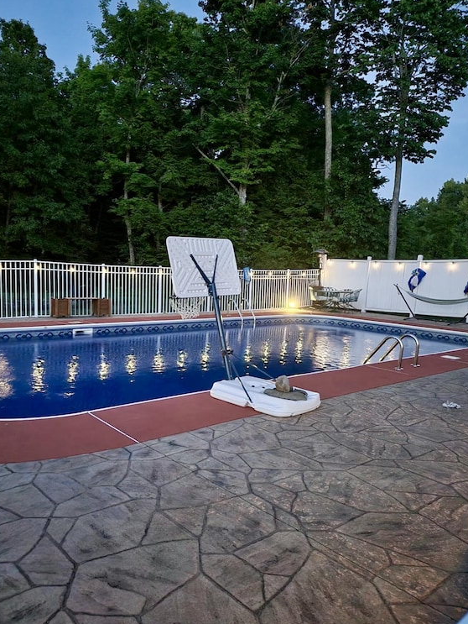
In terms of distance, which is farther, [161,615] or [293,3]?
[293,3]

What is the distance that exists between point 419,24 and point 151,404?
1776cm

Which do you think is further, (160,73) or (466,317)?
(160,73)

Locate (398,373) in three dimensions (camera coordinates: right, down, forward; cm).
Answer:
(223, 83, 619)

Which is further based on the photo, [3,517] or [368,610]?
[3,517]

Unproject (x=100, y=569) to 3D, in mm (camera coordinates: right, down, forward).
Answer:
(-584, 1123, 1938)

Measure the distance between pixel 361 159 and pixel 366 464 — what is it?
17.0 meters

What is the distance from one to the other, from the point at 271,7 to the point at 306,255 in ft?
28.4

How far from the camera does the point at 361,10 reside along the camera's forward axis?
16.4 meters

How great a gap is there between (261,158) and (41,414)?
567 inches

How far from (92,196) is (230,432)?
52.4 feet

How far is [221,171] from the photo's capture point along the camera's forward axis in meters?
17.1

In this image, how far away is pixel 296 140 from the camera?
57.5 ft

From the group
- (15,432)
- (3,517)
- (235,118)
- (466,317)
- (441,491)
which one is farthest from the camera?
(235,118)

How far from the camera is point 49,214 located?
48.4 ft

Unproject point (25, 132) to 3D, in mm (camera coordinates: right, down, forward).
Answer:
(-6677, -5742, 14451)

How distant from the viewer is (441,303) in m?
12.8

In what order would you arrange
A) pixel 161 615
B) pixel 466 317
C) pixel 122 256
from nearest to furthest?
pixel 161 615 → pixel 466 317 → pixel 122 256

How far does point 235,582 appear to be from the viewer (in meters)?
1.91

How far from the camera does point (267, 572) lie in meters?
1.99

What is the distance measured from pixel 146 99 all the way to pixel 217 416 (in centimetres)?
1591

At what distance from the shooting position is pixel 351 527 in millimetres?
2369

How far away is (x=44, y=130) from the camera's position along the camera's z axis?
14.6 metres
